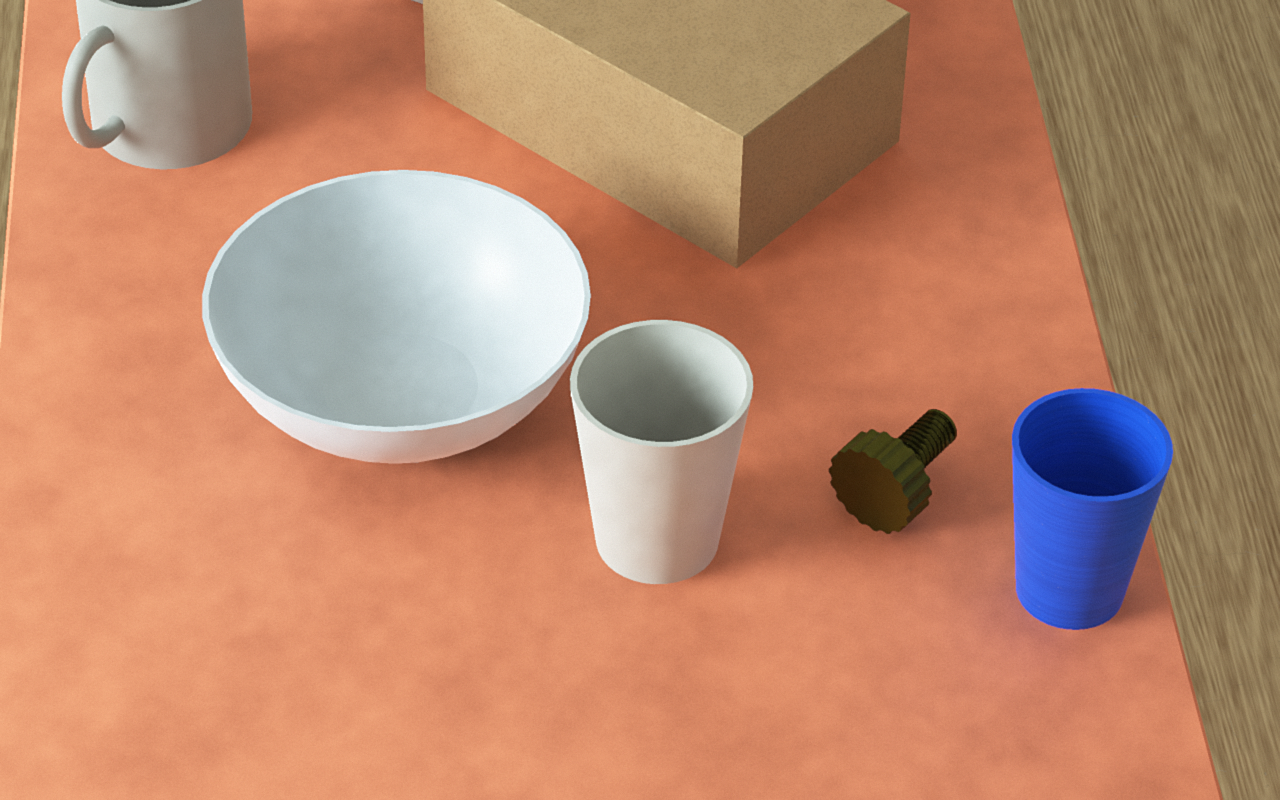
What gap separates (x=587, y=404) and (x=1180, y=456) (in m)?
1.361

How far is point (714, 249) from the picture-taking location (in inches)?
68.31

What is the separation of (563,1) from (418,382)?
0.749 ft

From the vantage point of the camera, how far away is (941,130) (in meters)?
1.816

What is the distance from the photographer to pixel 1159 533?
9.032ft

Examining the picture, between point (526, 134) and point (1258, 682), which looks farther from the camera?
point (1258, 682)

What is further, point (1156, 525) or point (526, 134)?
point (1156, 525)

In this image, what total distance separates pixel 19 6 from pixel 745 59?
5.472 ft

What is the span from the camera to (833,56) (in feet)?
5.637

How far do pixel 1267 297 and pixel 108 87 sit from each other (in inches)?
57.90

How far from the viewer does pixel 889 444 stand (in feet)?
5.164

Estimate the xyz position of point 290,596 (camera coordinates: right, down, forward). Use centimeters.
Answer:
(-16.3, 9.2, 156.3)

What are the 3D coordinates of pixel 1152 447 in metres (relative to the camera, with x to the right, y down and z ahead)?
(0.233, 0.022, 1.522)

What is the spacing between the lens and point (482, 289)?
5.539 feet

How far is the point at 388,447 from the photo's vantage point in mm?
1563

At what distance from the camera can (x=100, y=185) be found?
1.772m

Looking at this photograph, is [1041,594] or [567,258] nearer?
[1041,594]

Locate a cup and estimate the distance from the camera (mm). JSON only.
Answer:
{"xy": [1078, 532], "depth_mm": 1499}
